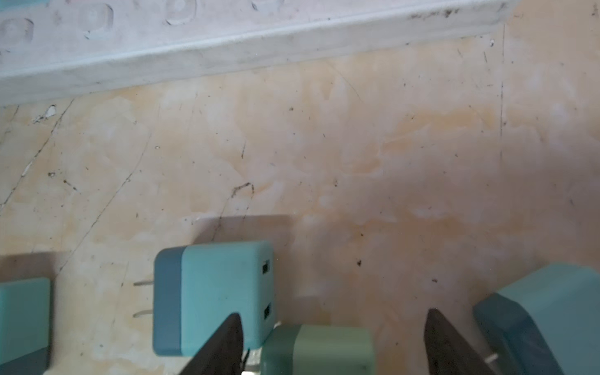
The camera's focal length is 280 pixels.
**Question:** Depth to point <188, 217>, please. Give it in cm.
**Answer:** 15.5

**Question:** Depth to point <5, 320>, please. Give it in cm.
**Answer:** 14.5

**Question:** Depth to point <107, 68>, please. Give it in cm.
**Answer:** 14.6

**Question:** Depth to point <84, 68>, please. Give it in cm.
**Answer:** 14.5

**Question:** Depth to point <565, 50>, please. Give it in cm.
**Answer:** 12.2

